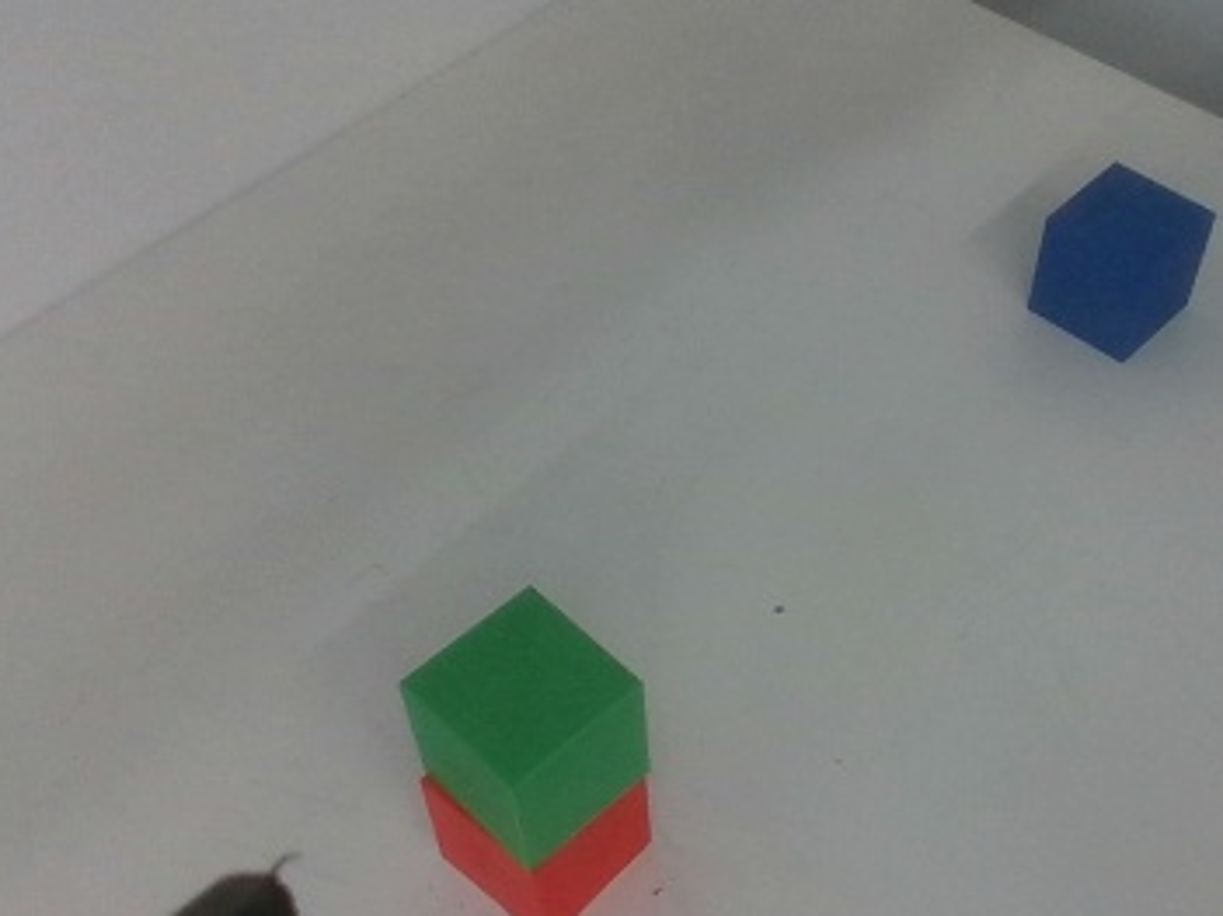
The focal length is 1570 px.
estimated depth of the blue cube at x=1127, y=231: 630mm
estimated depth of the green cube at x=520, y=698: 446mm
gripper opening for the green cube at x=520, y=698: 65mm
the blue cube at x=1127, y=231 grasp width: 64mm
